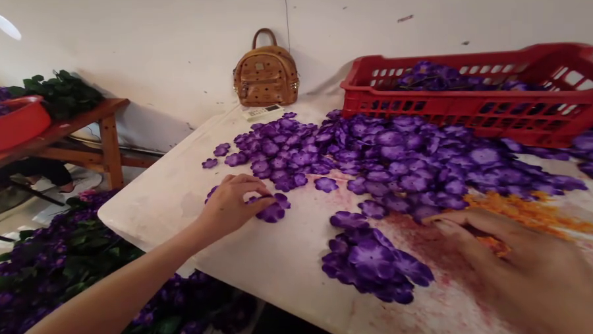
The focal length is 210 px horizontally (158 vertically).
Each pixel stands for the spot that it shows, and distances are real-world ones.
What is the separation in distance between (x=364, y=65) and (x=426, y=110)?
24.6 centimetres

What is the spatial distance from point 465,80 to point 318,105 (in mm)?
310

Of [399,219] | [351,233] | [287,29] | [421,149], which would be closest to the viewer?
[351,233]

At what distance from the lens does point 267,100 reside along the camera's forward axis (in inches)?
23.59

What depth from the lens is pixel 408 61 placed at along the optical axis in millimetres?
559

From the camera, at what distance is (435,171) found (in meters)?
0.383

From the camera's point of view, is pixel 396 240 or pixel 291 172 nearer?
pixel 396 240

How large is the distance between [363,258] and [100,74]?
1.481 meters

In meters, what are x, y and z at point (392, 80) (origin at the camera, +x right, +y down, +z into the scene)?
(0.248, -0.309, 0.599)

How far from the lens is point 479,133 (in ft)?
1.488

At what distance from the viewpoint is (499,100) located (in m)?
0.401

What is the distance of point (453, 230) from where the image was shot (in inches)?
9.67

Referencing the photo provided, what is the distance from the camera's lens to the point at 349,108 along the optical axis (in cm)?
46.8

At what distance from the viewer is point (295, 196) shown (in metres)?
0.384

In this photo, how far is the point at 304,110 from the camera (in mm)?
622

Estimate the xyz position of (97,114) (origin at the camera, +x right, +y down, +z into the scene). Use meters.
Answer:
(-1.066, -0.368, 0.871)

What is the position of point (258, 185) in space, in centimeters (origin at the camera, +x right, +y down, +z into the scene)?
(-6.3, 4.0, 33.5)

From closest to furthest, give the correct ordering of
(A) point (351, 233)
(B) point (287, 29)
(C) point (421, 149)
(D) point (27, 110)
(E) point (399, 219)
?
(A) point (351, 233), (E) point (399, 219), (C) point (421, 149), (B) point (287, 29), (D) point (27, 110)

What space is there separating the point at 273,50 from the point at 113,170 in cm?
129.1

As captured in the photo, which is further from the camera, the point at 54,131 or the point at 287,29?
the point at 54,131

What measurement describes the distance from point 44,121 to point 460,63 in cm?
157.8

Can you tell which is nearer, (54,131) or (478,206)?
(478,206)

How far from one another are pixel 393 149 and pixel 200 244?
1.221 ft
